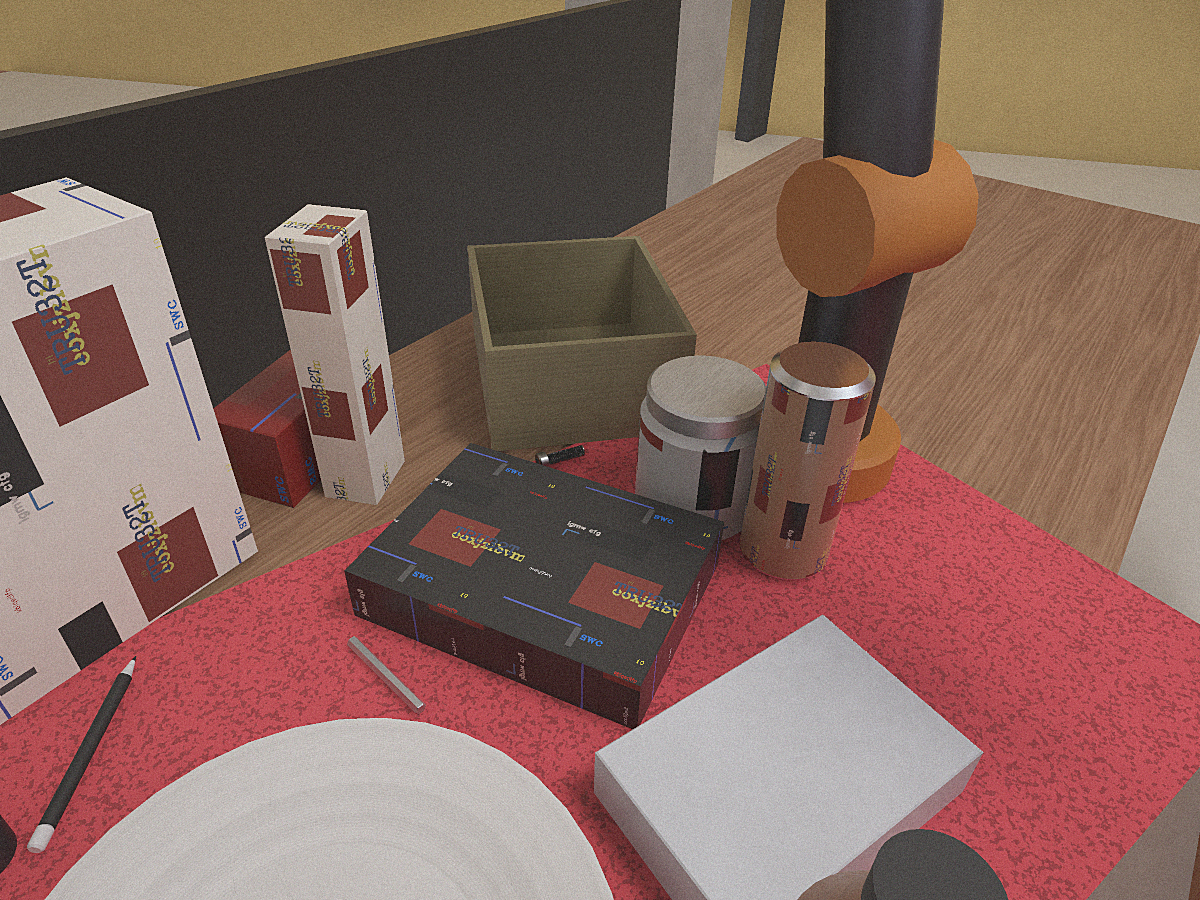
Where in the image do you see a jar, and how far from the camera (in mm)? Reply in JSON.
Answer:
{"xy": [700, 437], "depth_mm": 458}

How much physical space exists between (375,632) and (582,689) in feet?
0.403

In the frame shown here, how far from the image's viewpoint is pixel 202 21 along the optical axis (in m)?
3.589

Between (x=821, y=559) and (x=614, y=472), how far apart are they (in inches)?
6.00

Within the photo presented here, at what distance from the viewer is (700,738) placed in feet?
1.195

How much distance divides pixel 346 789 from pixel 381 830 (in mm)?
24

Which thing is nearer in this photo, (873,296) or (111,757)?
(111,757)

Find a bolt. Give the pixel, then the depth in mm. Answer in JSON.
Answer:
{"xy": [559, 456], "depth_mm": 562}

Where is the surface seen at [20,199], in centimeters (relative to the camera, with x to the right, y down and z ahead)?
(-26.1, -11.3, 37.4)

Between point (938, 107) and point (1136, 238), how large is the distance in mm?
2649

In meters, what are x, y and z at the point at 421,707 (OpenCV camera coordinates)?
(-0.087, 0.126, 0.407)

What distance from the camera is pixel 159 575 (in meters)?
0.443

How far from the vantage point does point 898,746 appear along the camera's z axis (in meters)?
0.364

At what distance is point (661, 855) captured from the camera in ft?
1.097

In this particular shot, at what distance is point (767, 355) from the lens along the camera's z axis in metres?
0.696

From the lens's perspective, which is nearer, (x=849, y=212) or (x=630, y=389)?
(x=849, y=212)

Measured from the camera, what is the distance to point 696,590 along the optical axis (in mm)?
450

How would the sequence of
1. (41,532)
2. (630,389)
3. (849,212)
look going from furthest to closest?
(630,389) > (849,212) > (41,532)

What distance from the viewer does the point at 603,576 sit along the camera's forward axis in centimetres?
43.6
